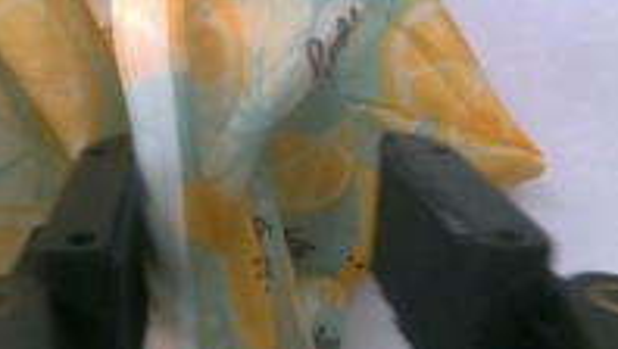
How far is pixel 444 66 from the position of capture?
157 mm

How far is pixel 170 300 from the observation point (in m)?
0.087

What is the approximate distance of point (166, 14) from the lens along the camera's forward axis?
0.284 ft

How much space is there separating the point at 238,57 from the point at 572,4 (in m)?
0.118

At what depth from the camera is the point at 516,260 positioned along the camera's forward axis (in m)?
0.074

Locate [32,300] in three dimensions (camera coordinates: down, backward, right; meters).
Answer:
(0.013, -0.064, -0.027)

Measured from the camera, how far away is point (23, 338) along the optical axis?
60 millimetres

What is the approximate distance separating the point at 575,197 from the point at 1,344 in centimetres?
14.7

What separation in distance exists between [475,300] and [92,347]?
4.1cm

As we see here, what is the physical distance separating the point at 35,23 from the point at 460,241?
0.068 m

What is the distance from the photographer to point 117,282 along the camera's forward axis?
7.0cm

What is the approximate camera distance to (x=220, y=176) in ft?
0.299

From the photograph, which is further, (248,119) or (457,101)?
(457,101)

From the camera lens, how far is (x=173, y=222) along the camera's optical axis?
8.7cm

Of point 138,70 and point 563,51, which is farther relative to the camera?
point 563,51

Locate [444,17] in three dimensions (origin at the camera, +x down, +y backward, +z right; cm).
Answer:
(-3.8, -16.7, 3.1)

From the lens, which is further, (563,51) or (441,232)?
(563,51)

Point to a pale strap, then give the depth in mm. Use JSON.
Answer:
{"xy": [145, 7], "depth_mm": 86}
